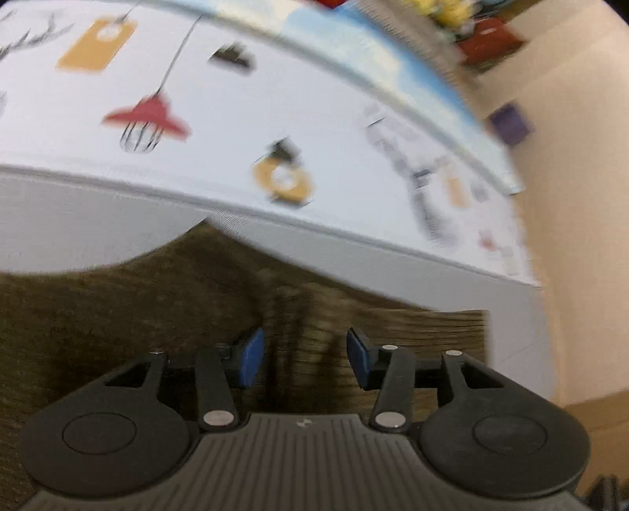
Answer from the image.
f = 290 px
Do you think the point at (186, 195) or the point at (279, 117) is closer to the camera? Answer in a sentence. That would be the point at (186, 195).
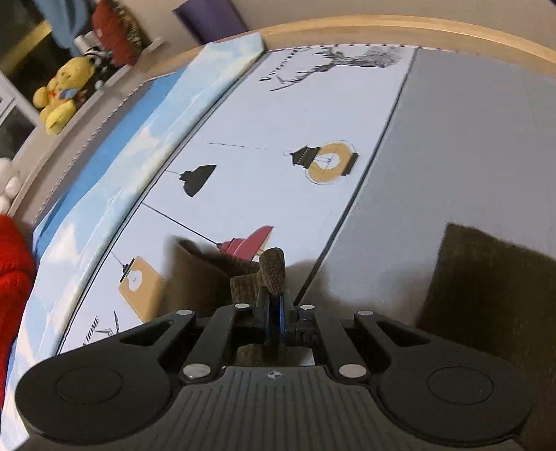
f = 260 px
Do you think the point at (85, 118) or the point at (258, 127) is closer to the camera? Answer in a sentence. That would be the point at (258, 127).
